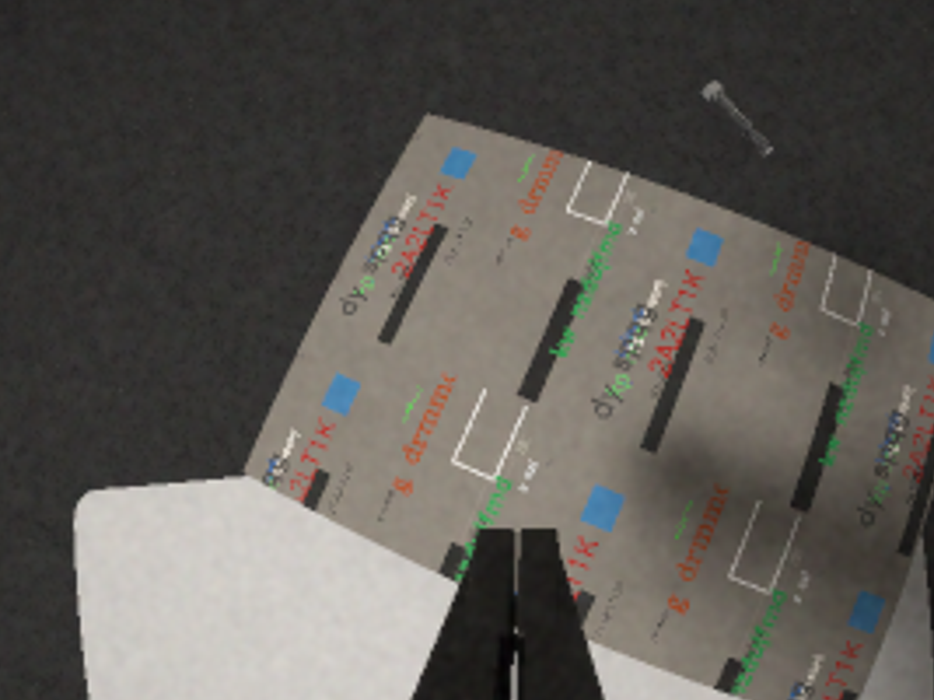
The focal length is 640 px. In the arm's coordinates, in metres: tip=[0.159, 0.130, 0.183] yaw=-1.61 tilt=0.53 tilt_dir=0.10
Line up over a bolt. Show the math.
Bolt: pixel (736, 117)
Where the gripper would land: (549, 553)
Error right in the picture ≈ 0.083 m
Error up in the picture ≈ 0.181 m
Picture right, in the arm's axes = (cos(yaw), sin(yaw)) = (cos(-1.61), sin(-1.61)) = (-0.039, -0.999)
Picture up, in the arm's axes = (-sin(yaw), cos(yaw)) = (0.999, -0.039)
Move = error right × picture right + error up × picture up = 0.083 × (-0.039, -0.999) + 0.181 × (0.999, -0.039) = (0.178, -0.090) m
Goal = tip + move = (0.159, 0.130) + (0.178, -0.090) = (0.337, 0.040) m
Distance to move = √(0.178² + (-0.090)²) = 0.199 m
Lined up before moving (within 0.02 m)? 0.199 ≥ 0.02, so no
